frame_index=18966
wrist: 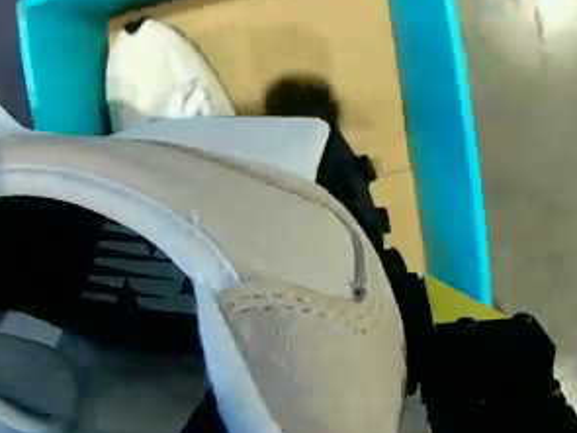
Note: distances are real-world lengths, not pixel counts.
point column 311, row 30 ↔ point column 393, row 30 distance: 0.08 metres
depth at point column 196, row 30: 0.35 metres
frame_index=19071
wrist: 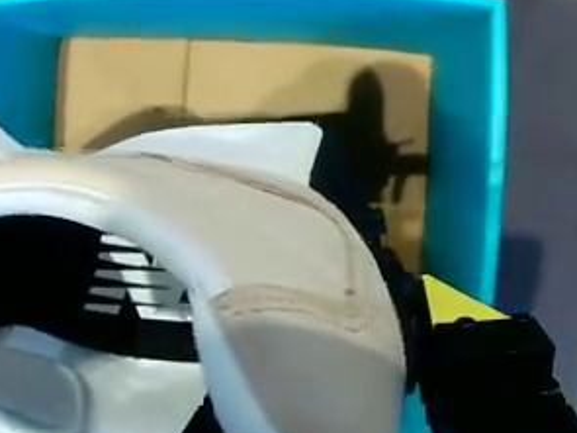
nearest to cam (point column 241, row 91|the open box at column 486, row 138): The open box at column 486, row 138
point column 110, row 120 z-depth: 0.35 metres
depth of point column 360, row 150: 0.33 metres
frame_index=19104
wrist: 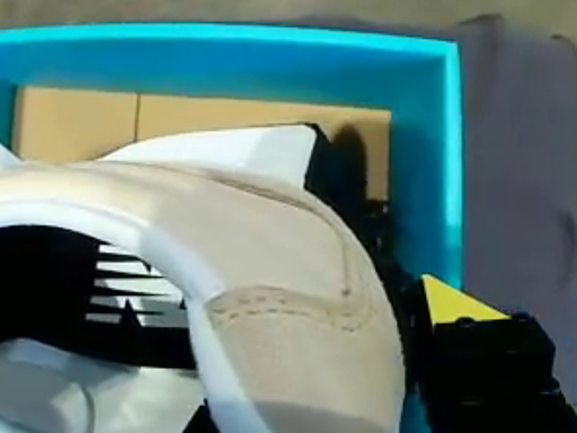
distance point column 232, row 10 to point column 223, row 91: 0.95 metres
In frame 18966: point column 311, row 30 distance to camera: 0.35 metres
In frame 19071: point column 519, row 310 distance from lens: 0.36 metres
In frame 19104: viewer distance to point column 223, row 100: 0.32 metres
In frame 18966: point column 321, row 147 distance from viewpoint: 0.12 metres
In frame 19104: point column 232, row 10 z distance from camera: 1.09 metres
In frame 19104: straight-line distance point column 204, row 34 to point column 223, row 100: 0.14 metres
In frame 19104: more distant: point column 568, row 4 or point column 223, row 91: Point column 568, row 4
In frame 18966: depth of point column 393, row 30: 0.35 metres
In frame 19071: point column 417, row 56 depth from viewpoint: 0.31 metres
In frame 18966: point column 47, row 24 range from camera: 0.25 metres
